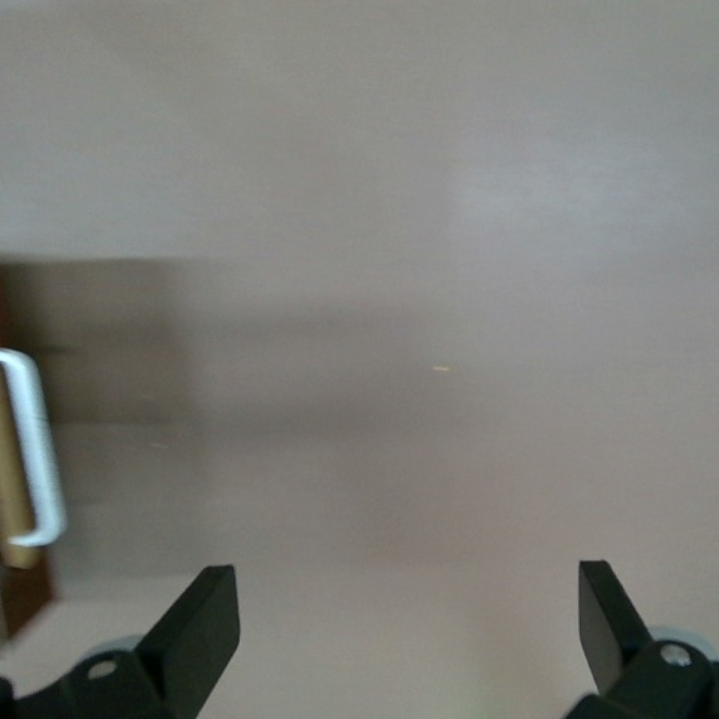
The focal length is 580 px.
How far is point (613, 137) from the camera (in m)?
0.563
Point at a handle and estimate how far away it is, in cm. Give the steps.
Location: (21, 375)
Endpoints: (1, 349), (43, 543)
Size in pixels = √((43 - 1)² + (543 - 349)²) = 198 px
Real size ≈ 17.0 cm
Distance = focal length · real size / size in pixels = 580 · 17.0 / 198 = 49.8 cm
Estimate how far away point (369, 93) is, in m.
0.560
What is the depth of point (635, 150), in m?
0.565
